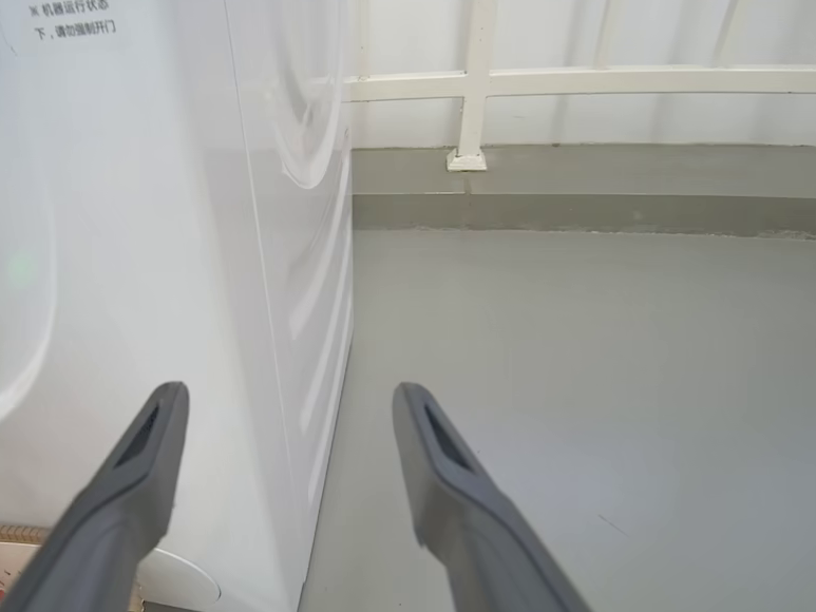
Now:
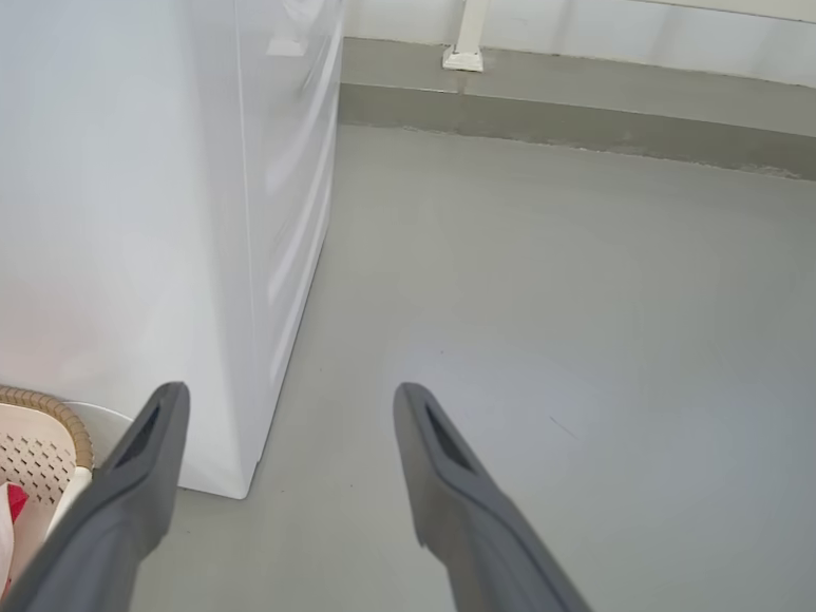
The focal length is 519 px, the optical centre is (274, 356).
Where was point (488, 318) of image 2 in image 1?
[523, 412]
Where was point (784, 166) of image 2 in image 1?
[802, 228]
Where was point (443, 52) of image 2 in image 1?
[447, 155]
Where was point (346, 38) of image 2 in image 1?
[354, 153]
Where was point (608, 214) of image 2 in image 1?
[630, 294]
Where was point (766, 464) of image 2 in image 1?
out of view
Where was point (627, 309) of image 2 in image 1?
[665, 391]
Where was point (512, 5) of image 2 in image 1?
[507, 108]
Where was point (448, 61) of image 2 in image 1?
[452, 164]
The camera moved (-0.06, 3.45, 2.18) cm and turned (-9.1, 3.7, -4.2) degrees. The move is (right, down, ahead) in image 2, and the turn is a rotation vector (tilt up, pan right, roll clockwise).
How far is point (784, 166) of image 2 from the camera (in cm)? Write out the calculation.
In image 1: (802, 228)
Lens distortion: too large to triangulate
Estimated depth: about 85.1 cm
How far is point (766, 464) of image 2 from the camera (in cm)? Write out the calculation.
In image 1: out of view, so can't triangulate
Estimated depth: about 49.8 cm
